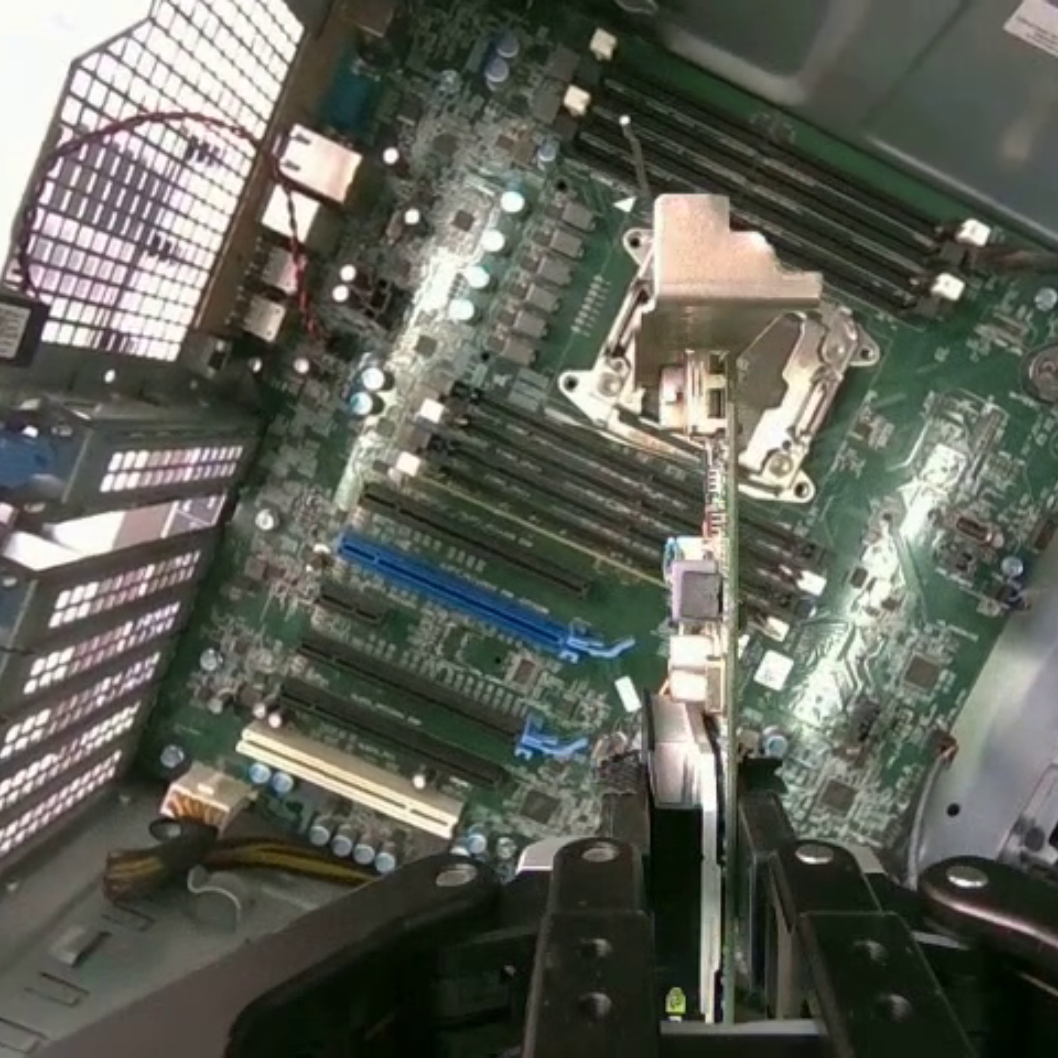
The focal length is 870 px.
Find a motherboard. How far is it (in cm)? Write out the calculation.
Pixel: (428, 651)
Endpoints: (248, 337), (978, 675)
Size in the image = √((978 − 248)² + (675 − 337)²) = 804 px
Physical size ≈ 30.0 cm
Depth = focal length × physical size / size in the image = 870 × 30.0 / 804 = 32.5 cm
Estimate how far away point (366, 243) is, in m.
0.309
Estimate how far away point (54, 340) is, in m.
0.214
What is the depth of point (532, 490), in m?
0.321
